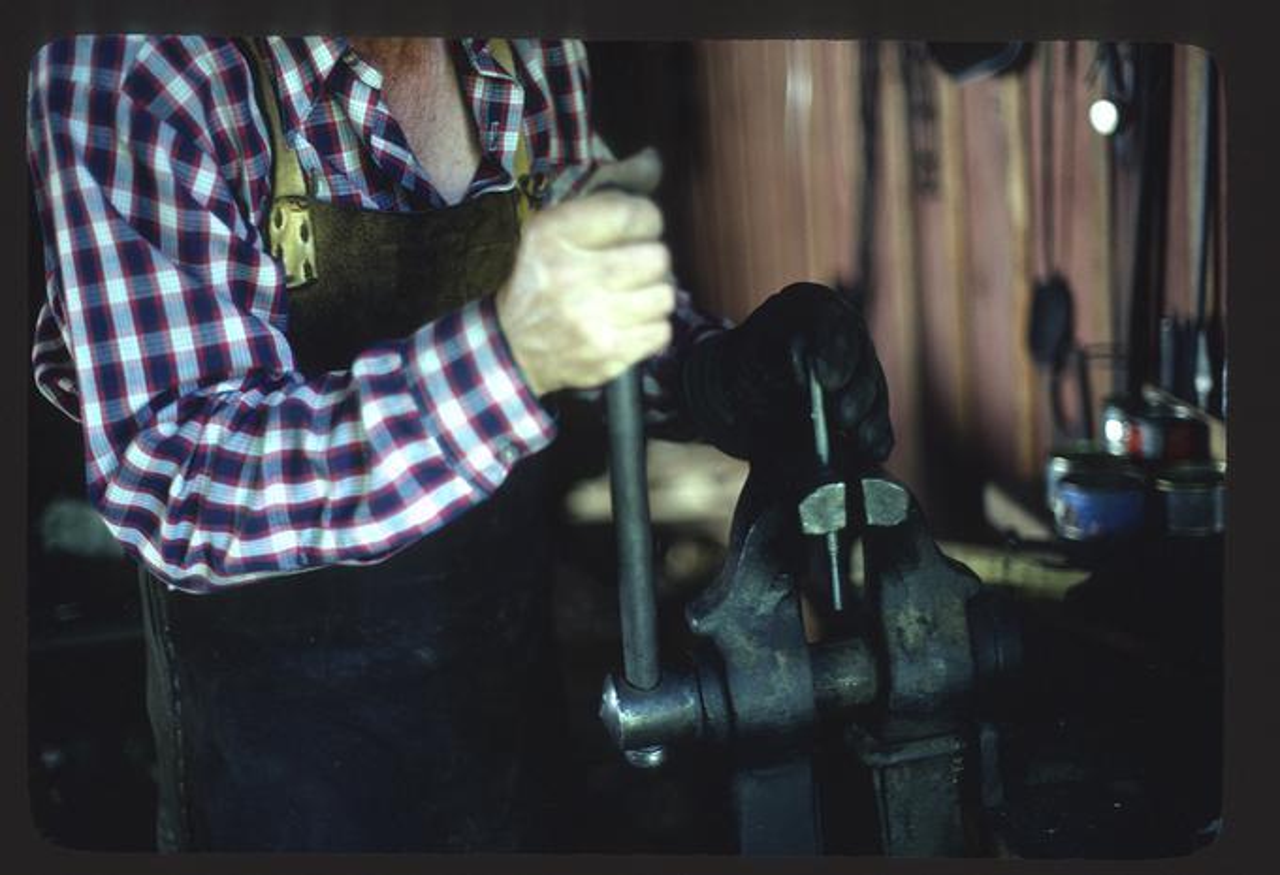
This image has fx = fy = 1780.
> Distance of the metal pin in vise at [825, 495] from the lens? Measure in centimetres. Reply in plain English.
The depth of the metal pin in vise at [825, 495] is 107.4 cm.
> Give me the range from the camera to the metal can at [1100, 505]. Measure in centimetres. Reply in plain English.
The camera sees the metal can at [1100, 505] at a depth of 153.2 cm.
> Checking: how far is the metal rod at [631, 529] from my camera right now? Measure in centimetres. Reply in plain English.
The distance from the camera to the metal rod at [631, 529] is 106.3 cm.
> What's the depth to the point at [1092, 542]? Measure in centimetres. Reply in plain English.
From the viewpoint of this photo, the point at [1092, 542] is 153.8 cm away.
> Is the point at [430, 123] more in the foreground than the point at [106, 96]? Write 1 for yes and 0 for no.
0
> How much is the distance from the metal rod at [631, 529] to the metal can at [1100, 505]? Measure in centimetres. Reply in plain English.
Between the metal rod at [631, 529] and the metal can at [1100, 505], the distance is 61.7 cm.
